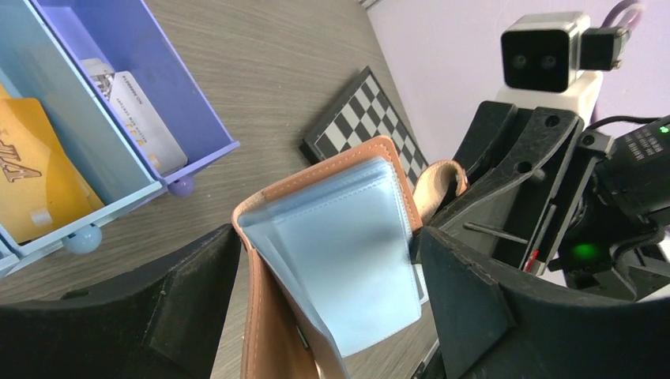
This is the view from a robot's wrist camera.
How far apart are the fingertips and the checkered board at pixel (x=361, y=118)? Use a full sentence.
The checkered board sits 44.4 cm from the gripper's fingertips.

